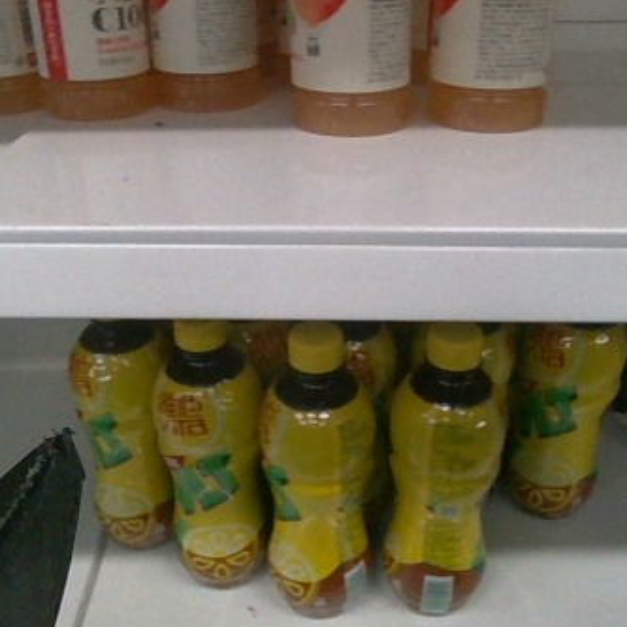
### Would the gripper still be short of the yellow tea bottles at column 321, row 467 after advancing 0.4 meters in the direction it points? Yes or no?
No

